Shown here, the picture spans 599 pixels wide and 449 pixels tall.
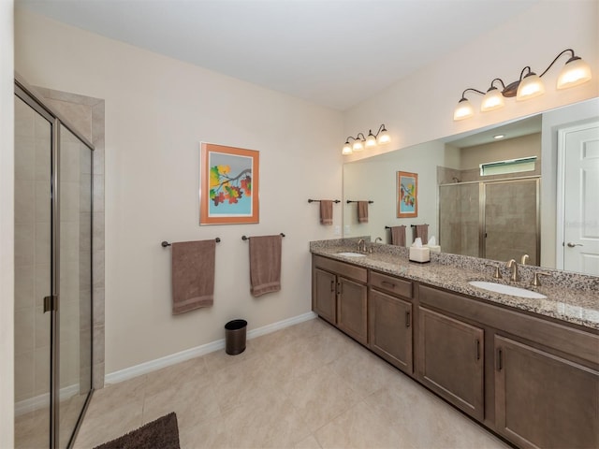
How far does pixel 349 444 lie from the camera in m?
1.35

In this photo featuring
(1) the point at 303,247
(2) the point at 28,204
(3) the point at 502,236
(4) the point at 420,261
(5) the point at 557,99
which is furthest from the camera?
(1) the point at 303,247

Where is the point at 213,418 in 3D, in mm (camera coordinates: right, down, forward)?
(-566, 1283, 1537)

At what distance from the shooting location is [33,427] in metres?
1.10

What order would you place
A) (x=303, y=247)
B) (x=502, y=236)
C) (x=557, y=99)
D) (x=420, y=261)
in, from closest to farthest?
1. (x=557, y=99)
2. (x=502, y=236)
3. (x=420, y=261)
4. (x=303, y=247)

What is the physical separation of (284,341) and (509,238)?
7.09 feet

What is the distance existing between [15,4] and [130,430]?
9.50 ft

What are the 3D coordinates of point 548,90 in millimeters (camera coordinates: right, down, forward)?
(1587, -854, 1479)

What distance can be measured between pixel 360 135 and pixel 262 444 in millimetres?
2968

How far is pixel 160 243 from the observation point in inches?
80.0

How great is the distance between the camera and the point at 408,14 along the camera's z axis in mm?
1605

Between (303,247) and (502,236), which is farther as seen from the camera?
(303,247)

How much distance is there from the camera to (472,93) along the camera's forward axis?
1.85m

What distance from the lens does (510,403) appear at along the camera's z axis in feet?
4.17

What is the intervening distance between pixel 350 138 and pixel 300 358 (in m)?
2.59

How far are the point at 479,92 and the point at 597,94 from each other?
2.08 ft

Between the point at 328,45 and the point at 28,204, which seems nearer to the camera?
the point at 28,204

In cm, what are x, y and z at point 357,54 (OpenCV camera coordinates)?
(50, -146, 201)

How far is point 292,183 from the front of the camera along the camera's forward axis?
2707 mm

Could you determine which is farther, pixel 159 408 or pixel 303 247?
pixel 303 247

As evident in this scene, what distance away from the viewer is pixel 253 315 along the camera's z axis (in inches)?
99.1

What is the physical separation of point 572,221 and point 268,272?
2.37m

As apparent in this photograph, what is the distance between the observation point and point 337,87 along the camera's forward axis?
2523 mm
